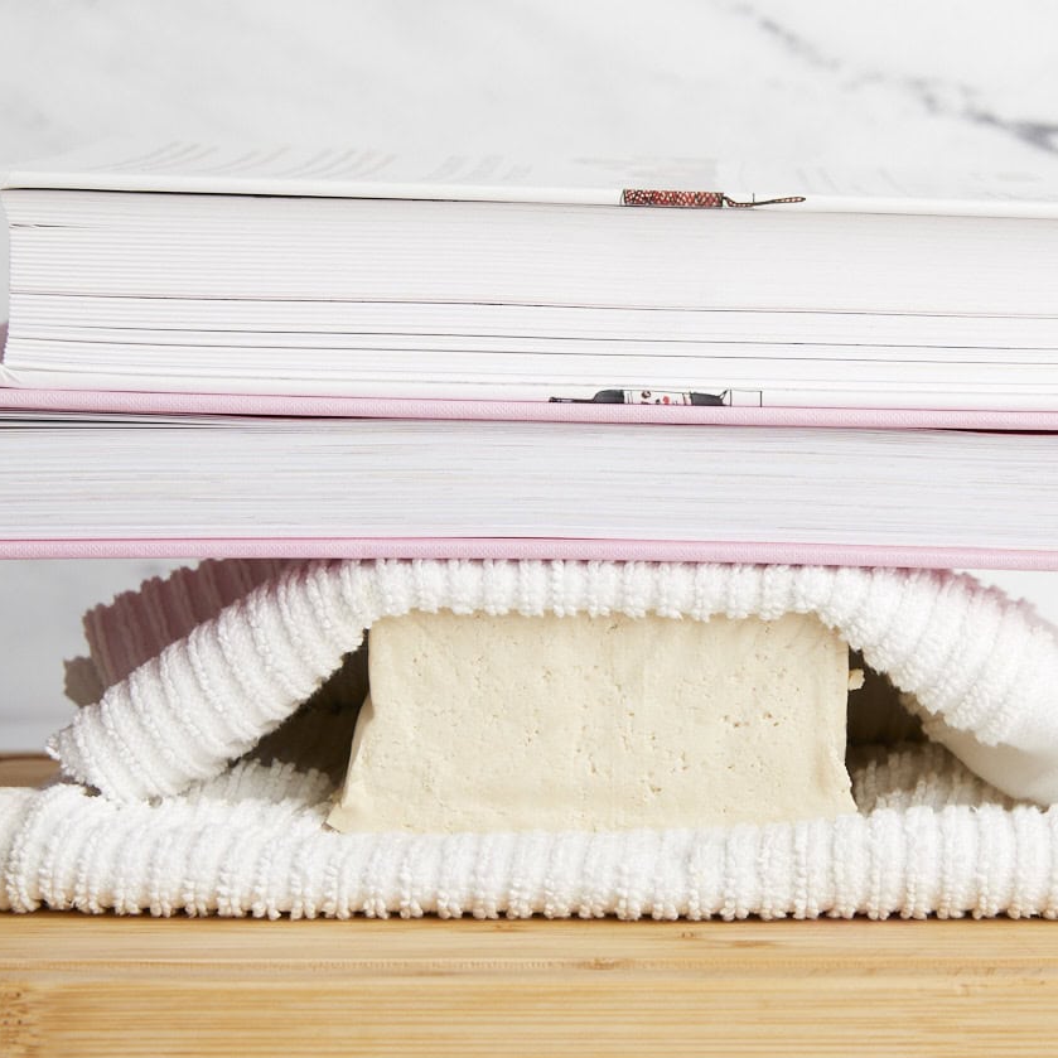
How far away from the viewer does the white hardcover book at (575, 280) sit in centimeters? Format: JSON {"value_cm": 57.2}
Work out how far the white towel at (314, 614) is from the camera's viewpoint. Measure in centimeters. Format: JSON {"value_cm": 58.8}
Estimate how far from the lens the white book cover at (555, 179) is. Measure in centimeters. Format: JSON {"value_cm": 58.7}
the depth at the spot at (725, 882) in centimeters? Format: JSON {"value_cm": 58.0}
depth of the spot at (687, 786)
Measure in centimeters. Format: JSON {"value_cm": 60.0}
